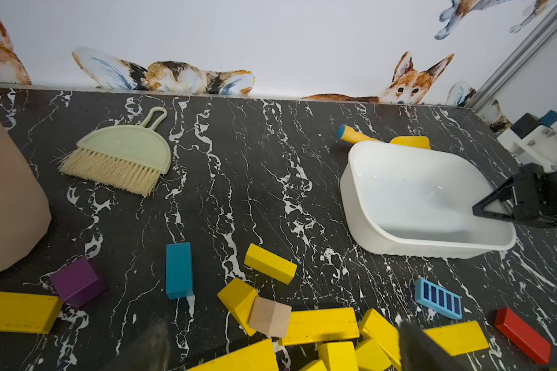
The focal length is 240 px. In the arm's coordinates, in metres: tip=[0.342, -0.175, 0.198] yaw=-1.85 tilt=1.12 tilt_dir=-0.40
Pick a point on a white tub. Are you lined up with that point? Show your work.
White tub: at (413, 247)
Where the gripper would land, going straight down: (241, 367)
Offset right in the image ≈ 0.200 m
Offset up in the image ≈ 0.121 m
Image right, in the arm's axes = (cos(yaw), sin(yaw)) = (cos(-1.85), sin(-1.85)) = (-0.276, -0.961)
Image up, in the arm's axes = (-sin(yaw), cos(yaw)) = (0.961, -0.276)
Move = offset right × image right + offset up × image up = 0.200 × (-0.276, -0.961) + 0.121 × (0.961, -0.276) = (0.061, -0.226) m
Goal = tip + move = (0.342, -0.175) + (0.061, -0.226) = (0.403, -0.401) m
Length of the move = √(0.061² + (-0.226)²) = 0.234 m
Lined up (within 0.02 m)? 0.234 ≥ 0.02, so no
